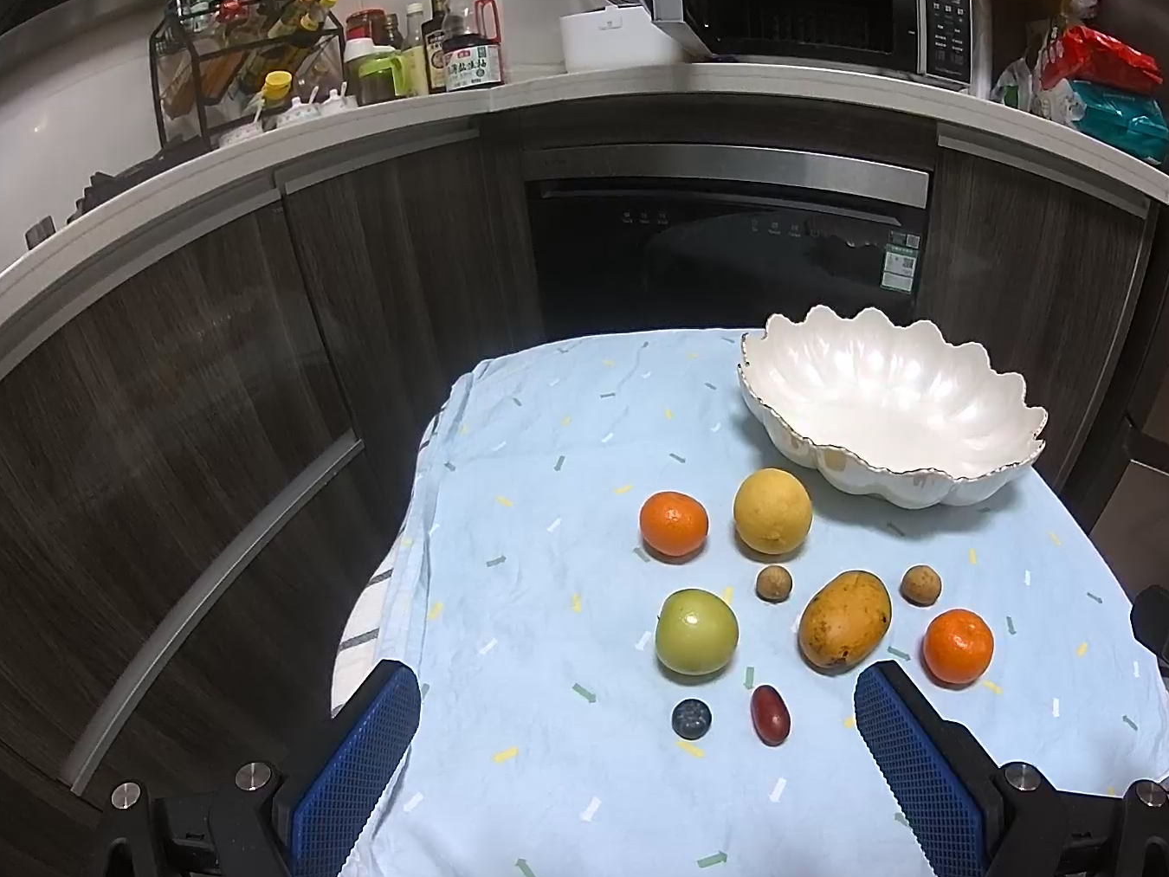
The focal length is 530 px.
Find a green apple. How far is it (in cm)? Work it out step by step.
Location: (698, 629)
Endpoints: (688, 674), (706, 592)
Span in the image = √((706 − 688)² + (674 − 592)²) = 84 px
Physical span ≈ 4.6 cm
Depth = focal length × physical span ÷ span in the image = 530 × 4.6 ÷ 84 = 29.0 cm
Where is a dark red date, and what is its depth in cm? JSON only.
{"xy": [771, 716], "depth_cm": 25.9}
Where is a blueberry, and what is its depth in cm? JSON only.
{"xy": [688, 716], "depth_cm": 26.6}
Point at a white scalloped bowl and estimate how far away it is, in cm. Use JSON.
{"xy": [900, 415], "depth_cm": 46.8}
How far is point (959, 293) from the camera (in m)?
0.575
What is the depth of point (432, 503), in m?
0.405
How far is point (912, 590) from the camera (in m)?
0.314
